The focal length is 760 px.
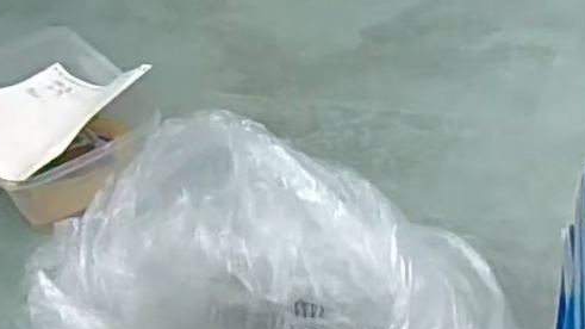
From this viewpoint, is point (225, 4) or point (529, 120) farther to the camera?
point (225, 4)

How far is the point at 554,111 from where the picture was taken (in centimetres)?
75.8

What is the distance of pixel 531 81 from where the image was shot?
0.808m

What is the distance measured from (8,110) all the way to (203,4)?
12.84 inches

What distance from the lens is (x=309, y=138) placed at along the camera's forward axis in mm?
759

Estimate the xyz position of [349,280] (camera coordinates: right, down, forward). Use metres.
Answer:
(0.041, 0.083, 0.537)

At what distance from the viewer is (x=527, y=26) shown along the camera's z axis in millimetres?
897

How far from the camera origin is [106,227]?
1.762 feet

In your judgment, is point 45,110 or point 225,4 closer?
point 45,110

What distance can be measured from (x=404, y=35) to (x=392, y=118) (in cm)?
16.7

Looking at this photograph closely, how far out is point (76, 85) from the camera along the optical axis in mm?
833

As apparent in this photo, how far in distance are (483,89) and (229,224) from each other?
356 mm

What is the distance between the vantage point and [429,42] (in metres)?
0.896

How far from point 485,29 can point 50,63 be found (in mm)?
494

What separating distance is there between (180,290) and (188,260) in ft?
0.078

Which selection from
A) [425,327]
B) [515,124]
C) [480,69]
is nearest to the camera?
[425,327]

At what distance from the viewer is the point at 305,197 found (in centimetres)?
52.7

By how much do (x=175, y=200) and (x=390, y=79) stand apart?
1.109 ft

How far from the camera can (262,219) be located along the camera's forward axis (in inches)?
21.23

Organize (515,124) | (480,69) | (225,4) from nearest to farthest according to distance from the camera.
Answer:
(515,124), (480,69), (225,4)

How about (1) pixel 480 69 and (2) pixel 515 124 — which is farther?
(1) pixel 480 69

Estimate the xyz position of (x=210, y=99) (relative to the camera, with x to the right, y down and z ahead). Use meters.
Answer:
(-0.088, -0.068, 0.823)

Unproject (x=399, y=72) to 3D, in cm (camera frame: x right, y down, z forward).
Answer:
(11.6, -9.9, 84.7)
